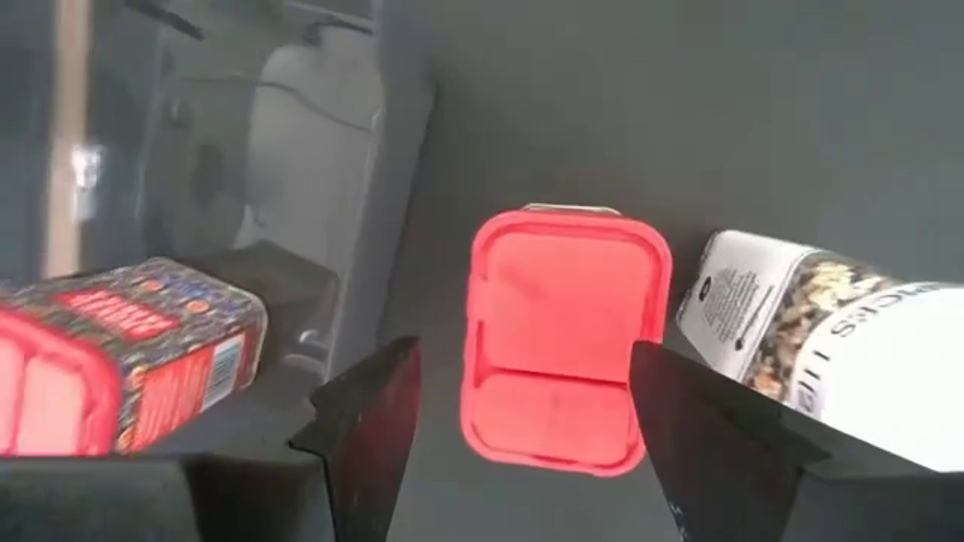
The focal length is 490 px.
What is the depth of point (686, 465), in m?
0.082
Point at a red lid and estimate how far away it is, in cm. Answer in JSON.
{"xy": [570, 268], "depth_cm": 11.5}
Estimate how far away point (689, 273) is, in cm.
18.8
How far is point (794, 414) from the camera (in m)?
0.069
